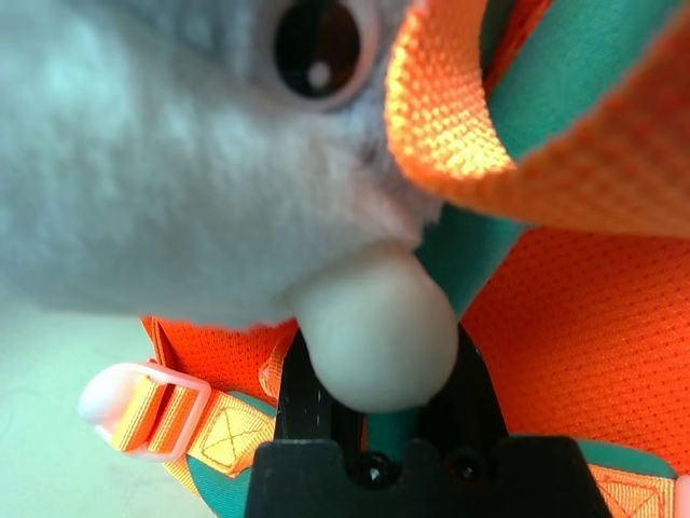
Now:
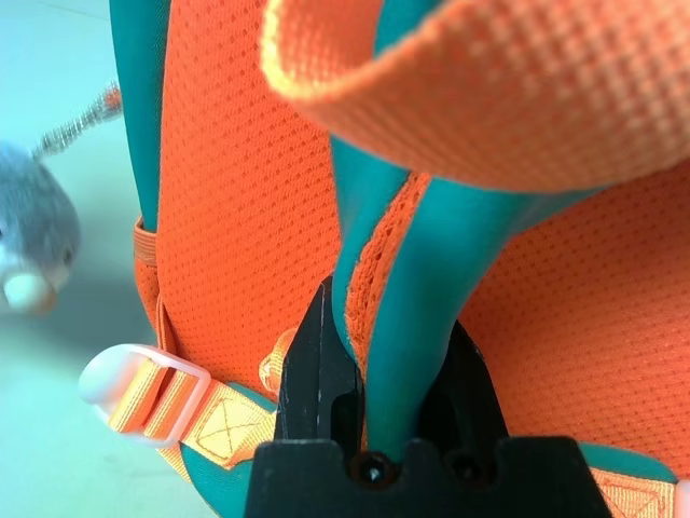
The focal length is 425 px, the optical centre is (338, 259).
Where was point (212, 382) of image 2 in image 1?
[213, 393]
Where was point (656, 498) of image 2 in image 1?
[655, 493]
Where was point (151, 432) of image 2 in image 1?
[155, 447]
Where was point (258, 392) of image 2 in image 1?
[258, 398]
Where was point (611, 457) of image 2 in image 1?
[611, 454]
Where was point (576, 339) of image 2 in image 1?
[574, 336]
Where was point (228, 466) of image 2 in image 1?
[232, 474]
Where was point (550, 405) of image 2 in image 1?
[550, 402]
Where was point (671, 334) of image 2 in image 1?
[668, 328]
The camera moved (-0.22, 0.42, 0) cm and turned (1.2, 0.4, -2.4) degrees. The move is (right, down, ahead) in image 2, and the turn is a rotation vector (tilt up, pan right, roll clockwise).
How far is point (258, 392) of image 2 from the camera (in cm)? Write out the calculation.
In image 1: (258, 398)
Lens distortion: small
With the camera's turn undone = (258, 398) rotated by (-1.2, -0.4, 2.4) degrees = (248, 405)
Disparity in y = 405 - 392 = 13 px
Pixels from centre = 405 - 259 = 146 px
Depth = (focal length × move down - pixels from centre × move ahead) / disparity = (425 × 0.42 - 146 × 0) / 13 = (178.5 - 0) / 13 = 178.5 / 13 = 13.7 cm
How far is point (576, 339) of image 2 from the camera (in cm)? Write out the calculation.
In image 1: (574, 336)
Lens distortion: small
With the camera's turn undone = (574, 336) rotated by (-1.2, -0.4, 2.4) degrees = (568, 355)
Disparity in y = 355 - 339 = 16 px
Pixels from centre = 355 - 259 = 96 px
Depth = (focal length × move down - pixels from centre × move ahead) / disparity = (425 × 0.42 - 96 × 0) / 16 = (178.5 - 0) / 16 = 178.5 / 16 = 11.2 cm
